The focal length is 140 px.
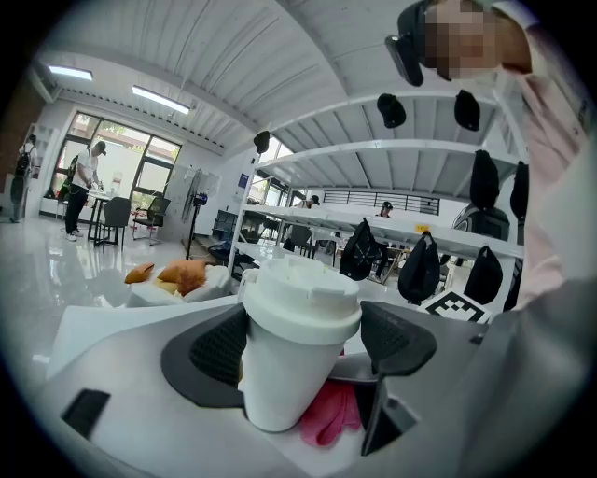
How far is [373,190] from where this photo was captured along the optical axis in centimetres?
117.6

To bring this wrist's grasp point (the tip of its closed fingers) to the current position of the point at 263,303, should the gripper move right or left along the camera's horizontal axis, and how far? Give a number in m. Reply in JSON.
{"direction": "left", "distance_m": 0.027}

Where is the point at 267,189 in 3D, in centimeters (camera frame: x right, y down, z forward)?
(-129.6, -177.1, 493.5)

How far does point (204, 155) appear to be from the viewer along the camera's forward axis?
3212 mm

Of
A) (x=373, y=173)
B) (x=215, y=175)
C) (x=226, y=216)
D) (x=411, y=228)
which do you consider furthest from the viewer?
(x=226, y=216)

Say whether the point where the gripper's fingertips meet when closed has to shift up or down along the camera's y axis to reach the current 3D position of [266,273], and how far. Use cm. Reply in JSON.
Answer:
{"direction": "up", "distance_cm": 3.4}

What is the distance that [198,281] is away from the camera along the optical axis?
2.949 feet

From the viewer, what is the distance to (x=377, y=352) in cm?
6.2

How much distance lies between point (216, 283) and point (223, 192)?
3848mm

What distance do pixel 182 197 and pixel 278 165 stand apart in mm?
3264

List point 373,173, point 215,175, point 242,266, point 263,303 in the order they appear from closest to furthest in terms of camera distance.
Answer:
point 263,303 → point 373,173 → point 242,266 → point 215,175

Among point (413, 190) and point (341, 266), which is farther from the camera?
point (413, 190)

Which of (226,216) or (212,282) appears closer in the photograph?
(212,282)

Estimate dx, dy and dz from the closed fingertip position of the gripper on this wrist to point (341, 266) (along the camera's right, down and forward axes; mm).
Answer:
(162, 73, 479)

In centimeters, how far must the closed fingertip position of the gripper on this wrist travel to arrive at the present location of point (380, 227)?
57.8

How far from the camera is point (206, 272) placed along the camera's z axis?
117.6 centimetres

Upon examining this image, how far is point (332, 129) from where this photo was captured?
1.081 meters

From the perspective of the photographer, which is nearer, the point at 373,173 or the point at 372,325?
the point at 372,325

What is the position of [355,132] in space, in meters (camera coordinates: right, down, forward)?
(0.474, -0.937, 1.039)

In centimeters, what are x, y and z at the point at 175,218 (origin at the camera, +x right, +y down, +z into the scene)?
(-313.1, -45.2, 277.5)

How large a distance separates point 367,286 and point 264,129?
3.198 metres

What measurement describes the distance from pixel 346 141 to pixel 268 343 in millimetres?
1581

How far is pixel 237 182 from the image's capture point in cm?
421.1

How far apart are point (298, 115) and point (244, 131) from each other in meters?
1.569

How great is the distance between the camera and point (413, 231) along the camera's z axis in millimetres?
486

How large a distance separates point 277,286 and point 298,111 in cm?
279.4

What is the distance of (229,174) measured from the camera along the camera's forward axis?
12.956 ft
